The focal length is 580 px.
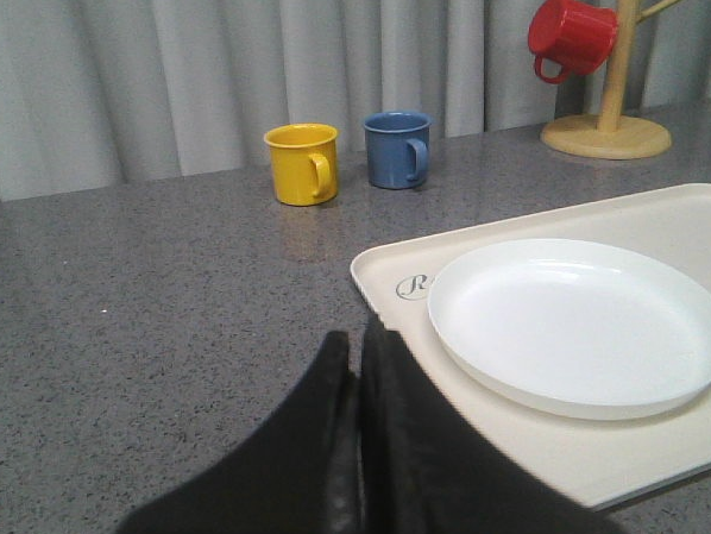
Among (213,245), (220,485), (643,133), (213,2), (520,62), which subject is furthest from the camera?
(520,62)

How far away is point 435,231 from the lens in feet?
1.765

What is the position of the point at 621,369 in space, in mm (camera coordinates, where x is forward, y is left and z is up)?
(352, -159, -61)

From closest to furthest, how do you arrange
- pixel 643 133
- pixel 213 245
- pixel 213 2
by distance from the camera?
pixel 213 245 < pixel 213 2 < pixel 643 133

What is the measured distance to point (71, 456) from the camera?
1.073 ft

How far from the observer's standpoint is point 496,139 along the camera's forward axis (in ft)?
2.505

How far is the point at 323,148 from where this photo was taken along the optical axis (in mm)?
575

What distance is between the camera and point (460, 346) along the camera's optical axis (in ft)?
1.251

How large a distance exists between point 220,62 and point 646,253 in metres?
0.484

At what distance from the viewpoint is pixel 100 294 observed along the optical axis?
476 millimetres

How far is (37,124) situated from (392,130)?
1.262 feet

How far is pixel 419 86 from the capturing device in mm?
736

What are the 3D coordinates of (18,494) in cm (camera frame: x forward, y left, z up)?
(30.6, 17.1, -11.5)

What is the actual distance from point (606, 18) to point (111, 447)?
2.027ft

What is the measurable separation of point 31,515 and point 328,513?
295mm

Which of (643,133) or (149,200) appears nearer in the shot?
(149,200)

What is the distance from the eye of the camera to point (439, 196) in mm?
609

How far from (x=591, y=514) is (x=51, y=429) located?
0.353 metres

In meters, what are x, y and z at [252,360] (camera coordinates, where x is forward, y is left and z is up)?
(0.387, 0.067, -0.061)

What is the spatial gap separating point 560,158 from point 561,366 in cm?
39.6

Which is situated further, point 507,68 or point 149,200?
point 507,68

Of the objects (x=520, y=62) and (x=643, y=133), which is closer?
(x=643, y=133)

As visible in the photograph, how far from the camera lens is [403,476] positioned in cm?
7.3
